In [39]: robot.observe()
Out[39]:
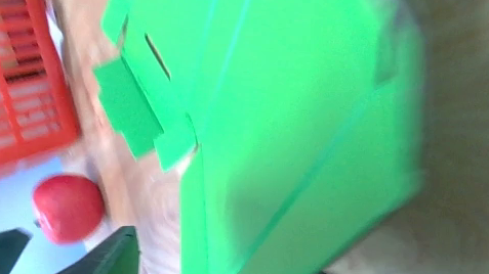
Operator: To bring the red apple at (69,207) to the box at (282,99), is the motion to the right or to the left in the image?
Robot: Right
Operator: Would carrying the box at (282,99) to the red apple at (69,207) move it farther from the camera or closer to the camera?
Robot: Farther
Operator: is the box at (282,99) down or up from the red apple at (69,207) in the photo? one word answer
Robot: Up
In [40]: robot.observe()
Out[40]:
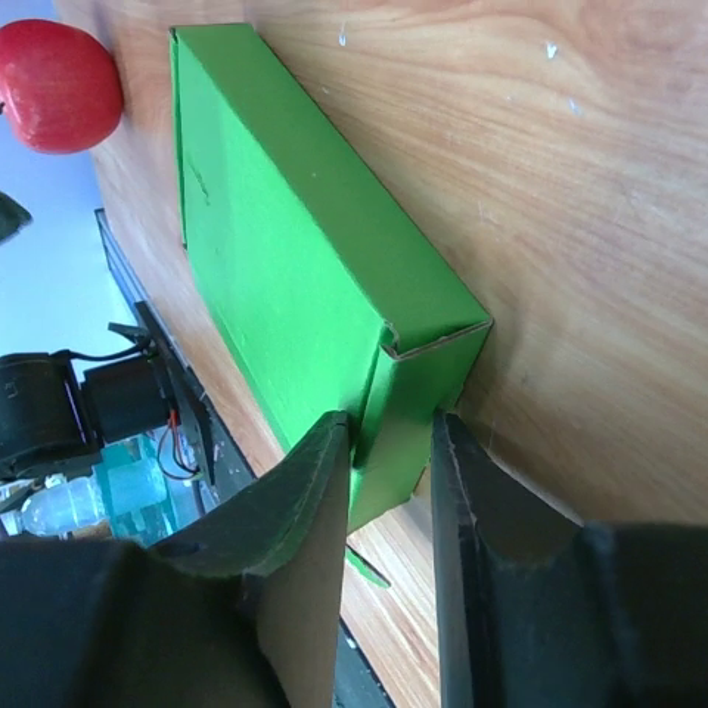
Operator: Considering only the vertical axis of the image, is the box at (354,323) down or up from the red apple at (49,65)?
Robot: Down
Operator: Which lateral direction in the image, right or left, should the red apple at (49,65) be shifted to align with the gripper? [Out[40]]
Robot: Right
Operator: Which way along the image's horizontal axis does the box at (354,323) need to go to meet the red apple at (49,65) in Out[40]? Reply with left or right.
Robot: Left
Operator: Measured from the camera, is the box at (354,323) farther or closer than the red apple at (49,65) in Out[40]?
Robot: Closer
